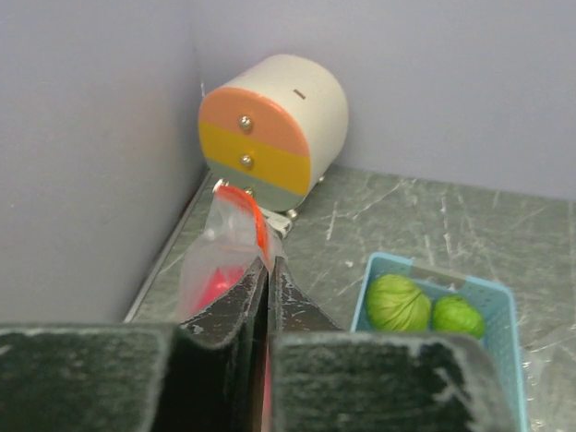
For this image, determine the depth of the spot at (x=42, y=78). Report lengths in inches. Depth: 15 in.
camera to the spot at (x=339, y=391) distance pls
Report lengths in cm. I'd say 3 cm.
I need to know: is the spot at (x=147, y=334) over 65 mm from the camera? no
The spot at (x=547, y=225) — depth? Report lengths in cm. Approximately 72 cm.
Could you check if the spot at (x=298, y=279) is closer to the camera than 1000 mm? yes
